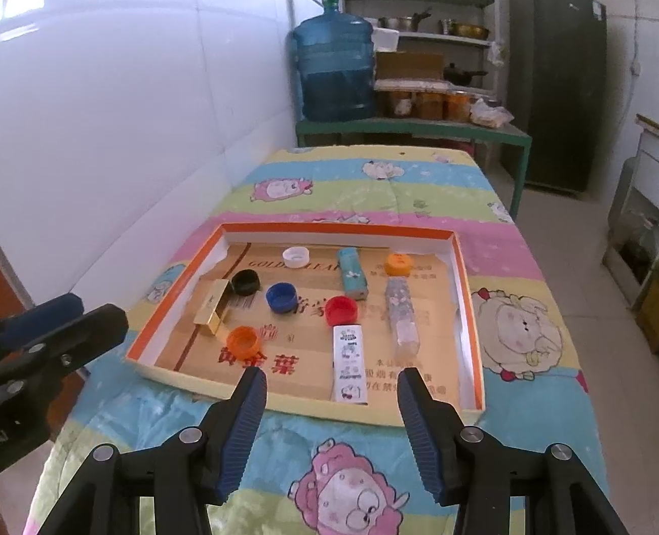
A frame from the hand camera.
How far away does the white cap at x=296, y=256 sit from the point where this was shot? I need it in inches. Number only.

14.3

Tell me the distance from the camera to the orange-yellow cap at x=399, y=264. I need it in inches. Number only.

13.1

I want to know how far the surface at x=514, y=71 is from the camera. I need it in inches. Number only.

57.3

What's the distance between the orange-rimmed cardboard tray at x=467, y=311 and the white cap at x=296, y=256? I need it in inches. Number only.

7.9

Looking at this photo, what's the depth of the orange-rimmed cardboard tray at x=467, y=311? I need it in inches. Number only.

10.2

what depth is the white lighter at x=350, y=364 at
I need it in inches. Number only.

9.3

